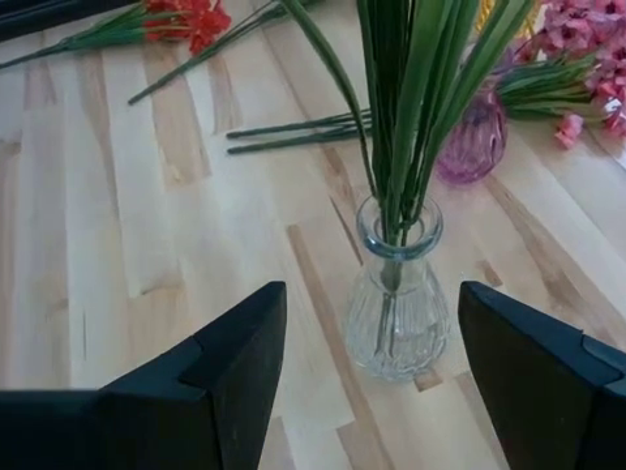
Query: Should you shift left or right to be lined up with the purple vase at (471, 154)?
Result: The answer is right.
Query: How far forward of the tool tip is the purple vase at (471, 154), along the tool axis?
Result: About 229 millimeters along the axis.
